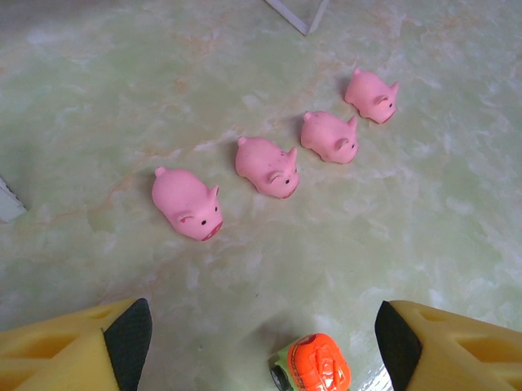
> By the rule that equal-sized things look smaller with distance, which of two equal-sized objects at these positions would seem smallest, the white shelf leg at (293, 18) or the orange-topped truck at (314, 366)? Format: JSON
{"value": "the white shelf leg"}
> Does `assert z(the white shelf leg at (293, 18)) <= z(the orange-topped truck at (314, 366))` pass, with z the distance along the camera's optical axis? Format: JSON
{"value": "no"}
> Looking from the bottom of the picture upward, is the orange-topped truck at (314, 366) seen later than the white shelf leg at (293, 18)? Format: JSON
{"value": "no"}
